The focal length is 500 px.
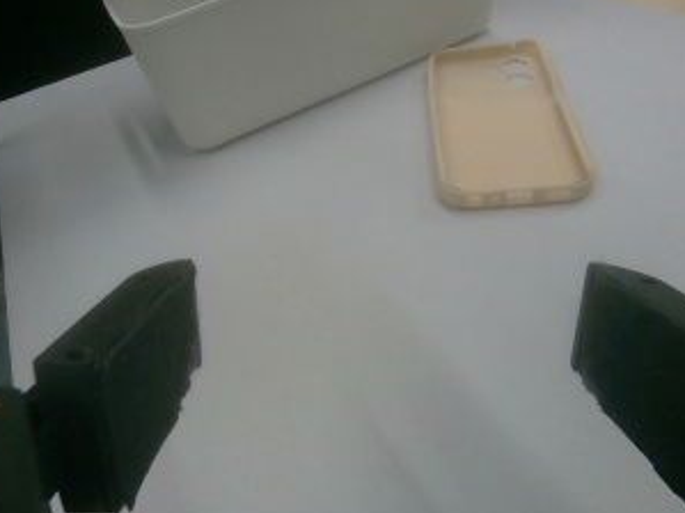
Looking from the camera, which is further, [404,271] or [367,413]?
[404,271]

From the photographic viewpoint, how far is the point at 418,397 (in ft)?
0.671

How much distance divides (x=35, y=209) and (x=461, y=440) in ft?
1.033

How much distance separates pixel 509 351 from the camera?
211mm

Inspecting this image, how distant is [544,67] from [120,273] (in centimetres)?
30.9

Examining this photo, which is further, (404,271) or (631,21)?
(631,21)

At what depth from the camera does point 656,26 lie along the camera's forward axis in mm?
367

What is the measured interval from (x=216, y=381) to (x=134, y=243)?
0.119 m

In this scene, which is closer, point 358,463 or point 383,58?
point 358,463

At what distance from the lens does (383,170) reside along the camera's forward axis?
30.5 cm

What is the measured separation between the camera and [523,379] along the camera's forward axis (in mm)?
202

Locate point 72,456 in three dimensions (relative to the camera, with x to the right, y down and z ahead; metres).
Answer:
(-0.037, 0.027, 0.067)

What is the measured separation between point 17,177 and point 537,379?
0.384 m

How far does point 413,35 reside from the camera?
1.199ft

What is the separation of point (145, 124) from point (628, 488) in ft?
1.261

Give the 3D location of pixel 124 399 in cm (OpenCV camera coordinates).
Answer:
(-3.0, 2.0, 6.9)

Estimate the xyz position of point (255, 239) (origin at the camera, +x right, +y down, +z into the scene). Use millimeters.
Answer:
(-49, -10, 284)

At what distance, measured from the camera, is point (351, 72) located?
0.359 meters

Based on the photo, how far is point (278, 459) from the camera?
0.646ft

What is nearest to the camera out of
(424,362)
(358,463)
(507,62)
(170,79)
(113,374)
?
(113,374)

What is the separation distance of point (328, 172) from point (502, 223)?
11.2cm

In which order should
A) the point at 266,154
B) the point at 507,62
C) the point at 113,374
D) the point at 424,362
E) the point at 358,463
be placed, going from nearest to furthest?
the point at 113,374
the point at 358,463
the point at 424,362
the point at 266,154
the point at 507,62

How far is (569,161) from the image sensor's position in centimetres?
28.4
